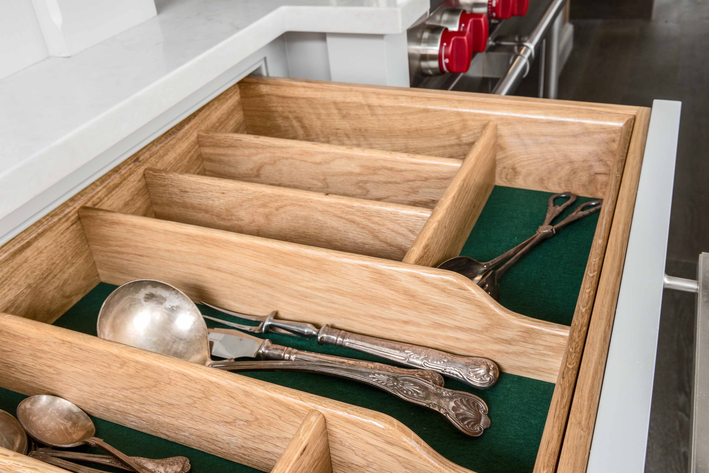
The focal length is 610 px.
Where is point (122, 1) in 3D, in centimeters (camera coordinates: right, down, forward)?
(-37, -38, 97)

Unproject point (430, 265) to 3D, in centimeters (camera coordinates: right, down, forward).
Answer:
(9, 3, 73)

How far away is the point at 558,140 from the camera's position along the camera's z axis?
2.95ft

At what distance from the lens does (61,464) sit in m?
0.58

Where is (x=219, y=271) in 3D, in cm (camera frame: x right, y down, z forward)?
(-17, 4, 75)

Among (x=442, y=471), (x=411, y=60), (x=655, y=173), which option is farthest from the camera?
(x=411, y=60)

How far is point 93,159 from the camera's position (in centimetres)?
80

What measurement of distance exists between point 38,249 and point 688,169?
2.49 metres

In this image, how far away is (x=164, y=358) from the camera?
0.58 metres

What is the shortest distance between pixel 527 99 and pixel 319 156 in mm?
324

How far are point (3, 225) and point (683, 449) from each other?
63.7 inches

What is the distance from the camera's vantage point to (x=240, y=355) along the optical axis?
690 millimetres

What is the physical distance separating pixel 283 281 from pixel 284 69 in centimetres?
59

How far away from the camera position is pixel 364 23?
997 millimetres

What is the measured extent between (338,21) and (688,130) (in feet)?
7.74

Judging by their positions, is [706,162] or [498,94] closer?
[498,94]

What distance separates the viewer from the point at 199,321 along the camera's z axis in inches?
27.9

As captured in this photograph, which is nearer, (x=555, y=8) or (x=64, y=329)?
(x=64, y=329)

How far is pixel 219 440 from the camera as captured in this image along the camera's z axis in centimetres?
59

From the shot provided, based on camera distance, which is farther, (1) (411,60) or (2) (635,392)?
(1) (411,60)

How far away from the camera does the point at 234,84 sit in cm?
105

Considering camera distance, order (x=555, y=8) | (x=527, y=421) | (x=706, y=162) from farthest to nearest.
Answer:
(x=706, y=162)
(x=555, y=8)
(x=527, y=421)

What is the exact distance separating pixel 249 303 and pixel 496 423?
1.09ft
